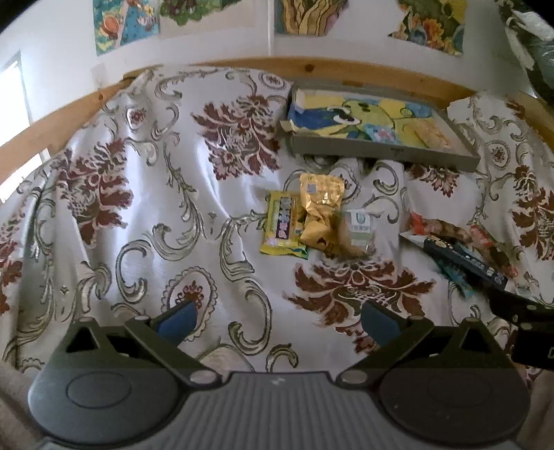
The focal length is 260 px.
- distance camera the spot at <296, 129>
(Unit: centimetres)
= 36.3
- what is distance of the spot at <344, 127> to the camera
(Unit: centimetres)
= 44.8
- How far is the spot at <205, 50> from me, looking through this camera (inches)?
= 20.4
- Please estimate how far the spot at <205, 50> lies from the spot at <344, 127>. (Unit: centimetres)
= 43.6
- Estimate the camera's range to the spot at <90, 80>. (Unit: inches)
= 21.3
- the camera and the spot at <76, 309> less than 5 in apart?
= no
